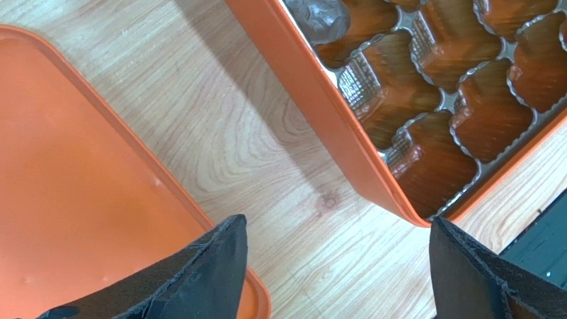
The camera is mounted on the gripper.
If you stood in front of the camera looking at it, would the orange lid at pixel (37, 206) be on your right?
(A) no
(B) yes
(B) yes

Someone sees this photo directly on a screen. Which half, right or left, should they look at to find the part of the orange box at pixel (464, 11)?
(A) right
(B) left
(A) right

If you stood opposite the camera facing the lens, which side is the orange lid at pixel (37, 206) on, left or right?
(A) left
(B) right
(B) right

